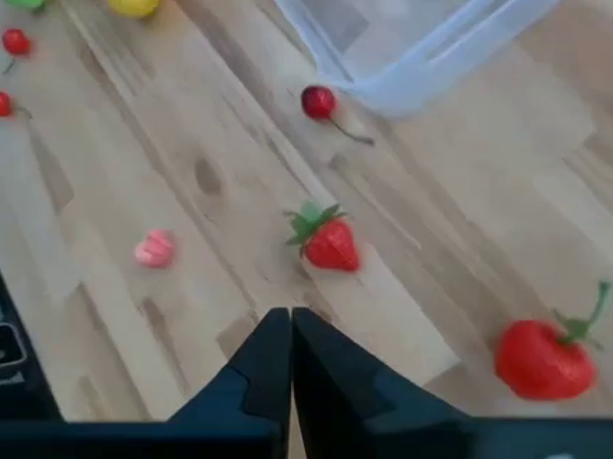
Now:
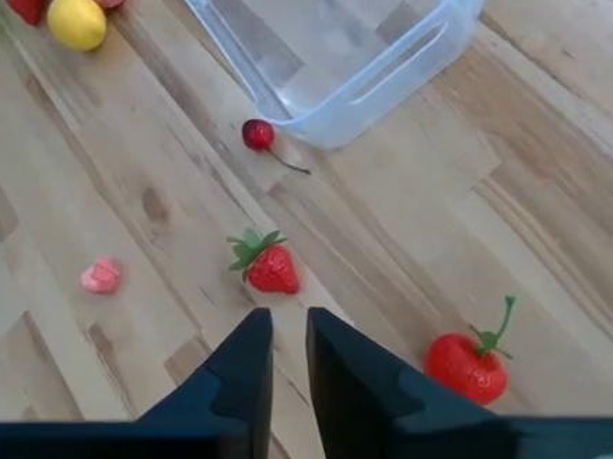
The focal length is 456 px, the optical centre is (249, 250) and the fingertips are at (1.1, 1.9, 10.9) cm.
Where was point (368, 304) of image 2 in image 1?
[434, 284]
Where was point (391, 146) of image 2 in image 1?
[466, 112]
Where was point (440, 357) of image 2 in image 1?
[514, 345]
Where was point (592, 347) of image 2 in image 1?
out of view
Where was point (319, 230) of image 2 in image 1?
[382, 204]
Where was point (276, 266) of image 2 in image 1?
[335, 242]
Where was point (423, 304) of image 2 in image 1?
[496, 285]
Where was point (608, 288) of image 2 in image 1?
out of view
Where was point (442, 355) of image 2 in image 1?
[518, 342]
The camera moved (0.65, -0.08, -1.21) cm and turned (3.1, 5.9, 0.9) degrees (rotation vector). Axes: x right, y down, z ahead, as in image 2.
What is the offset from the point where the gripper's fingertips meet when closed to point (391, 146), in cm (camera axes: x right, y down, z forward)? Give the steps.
Match in image 1: (466, 112)
Lens distortion: small, but the shift is too small to rely on once the turn is undone
Depth by eye ≈ 28.9 cm
Right of the camera = (x − centre x) × depth ÷ focal length = (391 − 249) × 28.9 ÷ 456 = 9.0 cm
Down from the camera = (y − centre y) × depth ÷ focal length = (146 − 250) × 28.9 ÷ 456 = -6.6 cm
Offset = (right, down, depth) − fingertips = (9.0, -6.6, 28.9) − (1.1, 1.9, 10.9) = (7.9, -8.5, 18.0) cm
Would closing now pinch that exact spot? no
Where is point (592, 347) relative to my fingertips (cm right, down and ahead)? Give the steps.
Match in image 1: out of view, so can't triangulate
Depth by eye ≈ 24.0 cm
Right of the camera ≈ 18.3 cm
Down from the camera ≈ 5.2 cm
Offset = (right, down, depth) − fingertips = (18.3, 5.2, 24.0) − (1.1, 1.9, 10.9) = (17.2, 3.3, 13.1) cm
Would closing now pinch that exact spot? no
